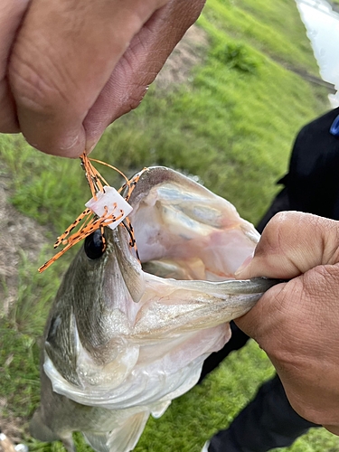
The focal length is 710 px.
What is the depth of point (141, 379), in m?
0.31
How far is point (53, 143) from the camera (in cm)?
22.1
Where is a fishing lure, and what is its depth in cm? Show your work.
Position in the image: (98, 210)
Edges: (41, 272), (144, 168)
Size in pixels = √((144 − 41)² + (272 − 168)²) = 146 px
True size ≈ 5.5 cm
Distance from the camera = focal length × true size / size in pixels = 710 × 5.5 / 146 = 26.7 cm
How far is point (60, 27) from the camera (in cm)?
20.0
